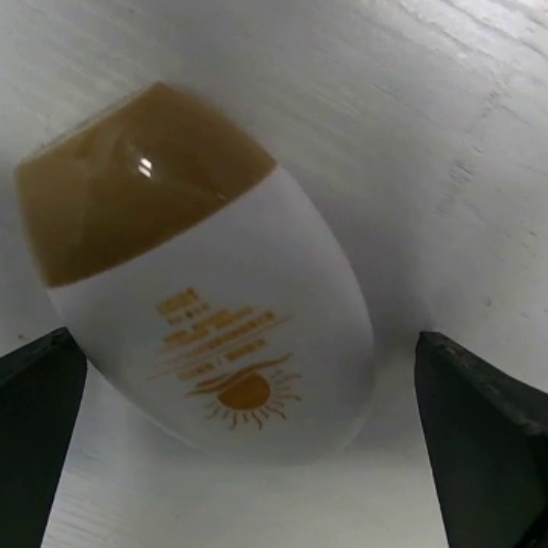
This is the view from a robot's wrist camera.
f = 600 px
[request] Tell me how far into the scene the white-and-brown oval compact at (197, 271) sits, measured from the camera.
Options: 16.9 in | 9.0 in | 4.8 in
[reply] 4.8 in
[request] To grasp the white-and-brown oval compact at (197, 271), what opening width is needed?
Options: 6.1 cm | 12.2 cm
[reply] 6.1 cm
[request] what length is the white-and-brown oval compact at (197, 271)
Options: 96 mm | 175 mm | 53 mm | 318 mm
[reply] 96 mm
